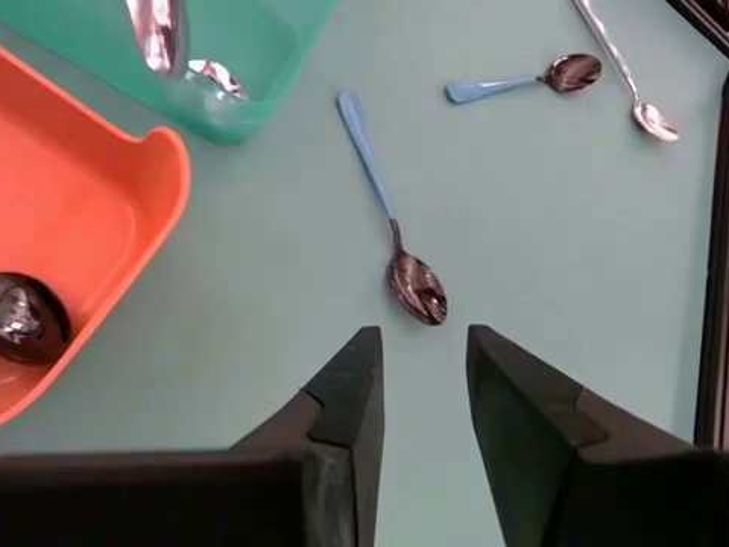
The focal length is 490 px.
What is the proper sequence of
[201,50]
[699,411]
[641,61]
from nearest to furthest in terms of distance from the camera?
[201,50] → [699,411] → [641,61]

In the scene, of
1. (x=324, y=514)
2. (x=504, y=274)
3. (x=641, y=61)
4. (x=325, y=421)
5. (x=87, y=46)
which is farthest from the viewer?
(x=641, y=61)

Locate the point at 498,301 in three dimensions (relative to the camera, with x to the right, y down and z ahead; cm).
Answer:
(9.8, 2.0, 35.8)

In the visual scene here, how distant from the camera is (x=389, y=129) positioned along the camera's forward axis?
351 mm

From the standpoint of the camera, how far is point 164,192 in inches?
8.80

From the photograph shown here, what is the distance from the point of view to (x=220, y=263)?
0.920ft

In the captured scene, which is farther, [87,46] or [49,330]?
[87,46]

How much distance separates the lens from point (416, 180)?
0.351m

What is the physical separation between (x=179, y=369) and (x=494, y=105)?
1.016ft

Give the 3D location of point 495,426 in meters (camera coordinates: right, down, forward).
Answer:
(0.023, 0.027, 0.086)

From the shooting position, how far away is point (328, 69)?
0.341 meters

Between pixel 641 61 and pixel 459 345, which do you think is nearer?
pixel 459 345

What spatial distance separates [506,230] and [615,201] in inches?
5.36

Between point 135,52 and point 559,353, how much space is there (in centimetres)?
34.5

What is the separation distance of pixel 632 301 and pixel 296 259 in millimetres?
297

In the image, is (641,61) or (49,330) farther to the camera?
(641,61)

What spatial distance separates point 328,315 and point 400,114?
0.521 feet

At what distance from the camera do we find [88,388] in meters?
0.240

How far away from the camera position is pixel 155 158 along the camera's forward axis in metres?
0.220

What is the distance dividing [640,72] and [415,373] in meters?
0.410

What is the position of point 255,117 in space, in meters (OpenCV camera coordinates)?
(-0.065, -0.093, 0.297)

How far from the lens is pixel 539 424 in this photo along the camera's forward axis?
0.223 feet

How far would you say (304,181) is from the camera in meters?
0.315
